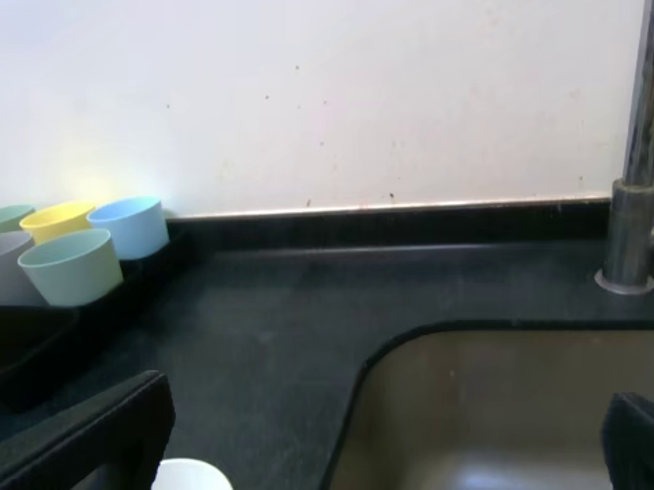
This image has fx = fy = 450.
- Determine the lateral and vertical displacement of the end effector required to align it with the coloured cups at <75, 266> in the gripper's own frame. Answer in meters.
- left 0.282 meters, then down 0.123 meters
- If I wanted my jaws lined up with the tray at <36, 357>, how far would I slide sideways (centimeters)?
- left 28.0 centimeters
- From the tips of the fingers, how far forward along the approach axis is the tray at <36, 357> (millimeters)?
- 191 millimeters
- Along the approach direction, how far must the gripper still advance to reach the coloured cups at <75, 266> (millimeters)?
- 264 millimeters
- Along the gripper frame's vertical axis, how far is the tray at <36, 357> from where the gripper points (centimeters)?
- down 16.3 centimeters
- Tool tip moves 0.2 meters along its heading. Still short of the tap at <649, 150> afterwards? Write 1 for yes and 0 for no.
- 1
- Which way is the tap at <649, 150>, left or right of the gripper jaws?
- right
